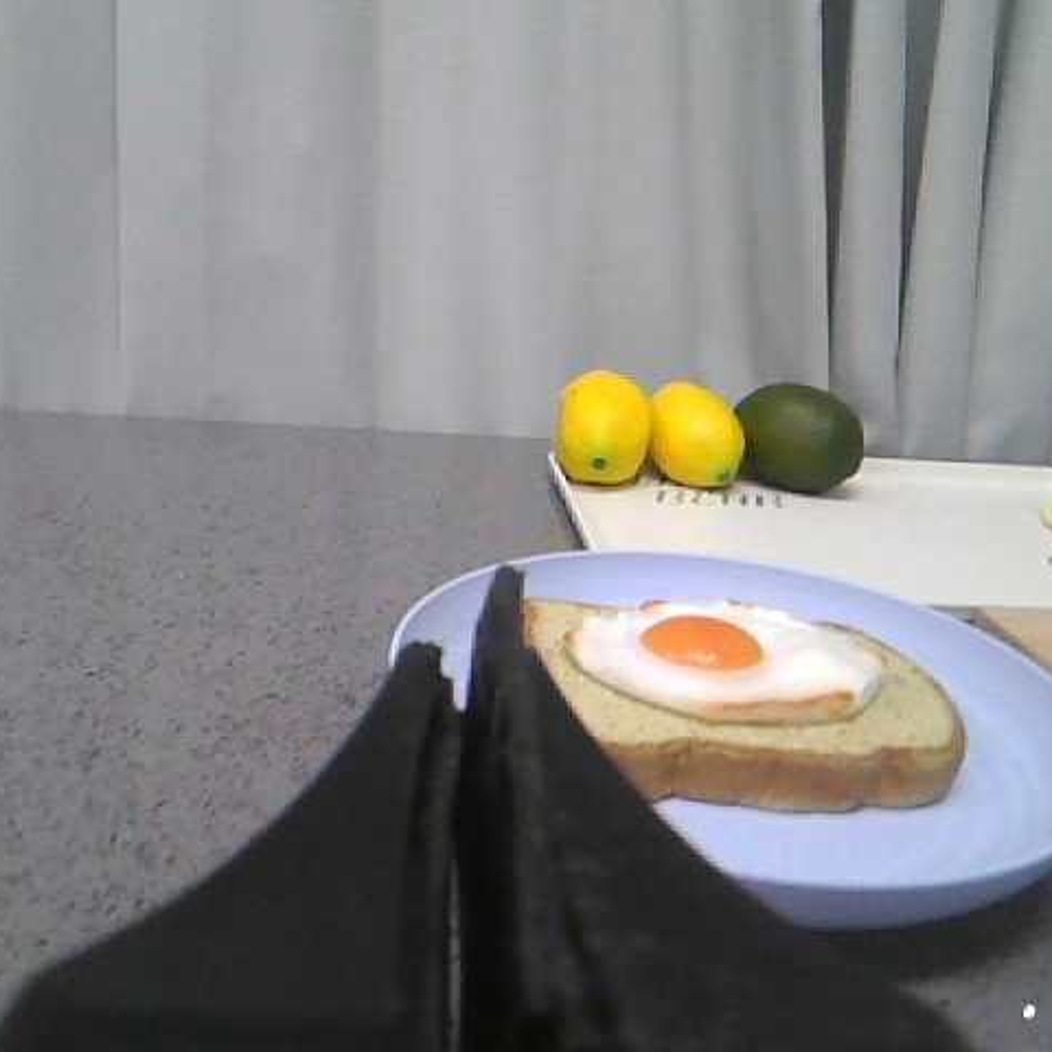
If I poke the round pale blue plate at 1026,722 on its left side, will it slide toward the centre of the photo? Answer: no
Would a gripper entering from the left border of the photo reach the white tray at 923,531 sooner than one entering from the right border? Answer: no
